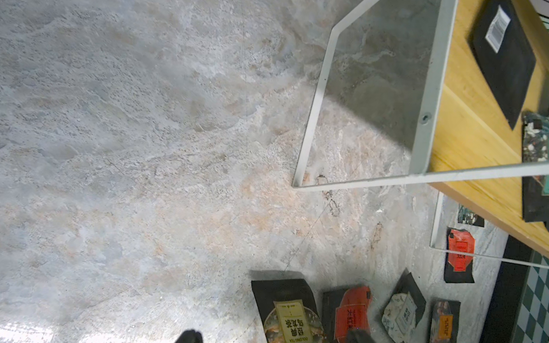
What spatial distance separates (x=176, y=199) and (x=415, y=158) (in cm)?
20.2

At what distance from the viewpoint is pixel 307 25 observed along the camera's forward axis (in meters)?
0.336

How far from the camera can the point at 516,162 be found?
228mm

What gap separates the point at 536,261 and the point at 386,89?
49.1cm

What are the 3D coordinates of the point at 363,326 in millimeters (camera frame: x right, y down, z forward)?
(117, 190, 328)

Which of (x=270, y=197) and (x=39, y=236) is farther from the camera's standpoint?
(x=270, y=197)

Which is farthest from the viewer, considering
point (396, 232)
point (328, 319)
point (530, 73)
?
point (396, 232)

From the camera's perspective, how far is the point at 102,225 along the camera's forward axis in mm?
218

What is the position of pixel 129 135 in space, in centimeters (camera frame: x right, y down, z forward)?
(-12.8, -2.9, 23.3)

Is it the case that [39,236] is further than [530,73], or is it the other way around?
[530,73]

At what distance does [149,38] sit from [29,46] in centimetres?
8.6

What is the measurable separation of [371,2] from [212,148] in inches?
9.11

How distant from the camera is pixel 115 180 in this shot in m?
0.225

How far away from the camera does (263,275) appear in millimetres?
280

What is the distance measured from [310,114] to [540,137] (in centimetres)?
21.5

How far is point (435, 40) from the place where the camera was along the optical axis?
193 mm

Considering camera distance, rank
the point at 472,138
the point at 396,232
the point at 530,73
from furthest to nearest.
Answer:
the point at 396,232
the point at 530,73
the point at 472,138

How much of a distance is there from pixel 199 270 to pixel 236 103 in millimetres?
163

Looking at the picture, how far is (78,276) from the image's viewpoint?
206 millimetres

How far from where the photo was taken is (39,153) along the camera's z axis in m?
0.203

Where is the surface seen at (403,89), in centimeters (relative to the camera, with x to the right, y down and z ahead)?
(20.1, -11.7, 41.8)

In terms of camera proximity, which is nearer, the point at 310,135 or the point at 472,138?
the point at 472,138

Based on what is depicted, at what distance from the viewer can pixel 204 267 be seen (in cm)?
25.2
